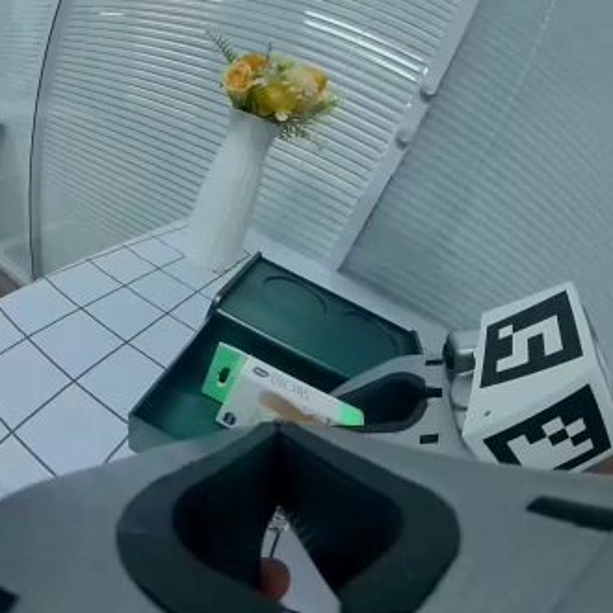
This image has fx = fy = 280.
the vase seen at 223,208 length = 22.9 cm
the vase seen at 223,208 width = 7.8 cm
